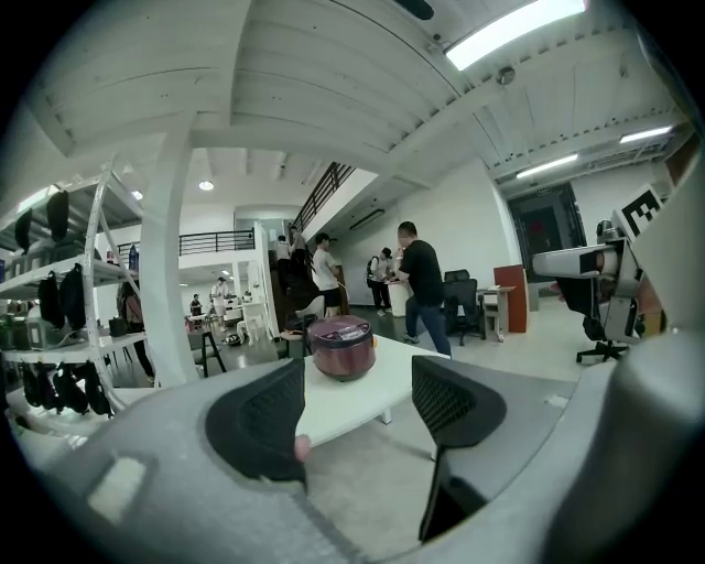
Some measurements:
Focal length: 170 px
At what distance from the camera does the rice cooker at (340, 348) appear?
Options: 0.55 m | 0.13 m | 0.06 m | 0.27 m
0.55 m
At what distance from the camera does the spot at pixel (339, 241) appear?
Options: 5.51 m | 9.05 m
5.51 m
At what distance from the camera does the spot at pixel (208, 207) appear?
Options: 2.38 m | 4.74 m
4.74 m
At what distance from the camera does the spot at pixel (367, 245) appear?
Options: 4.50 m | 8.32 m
4.50 m
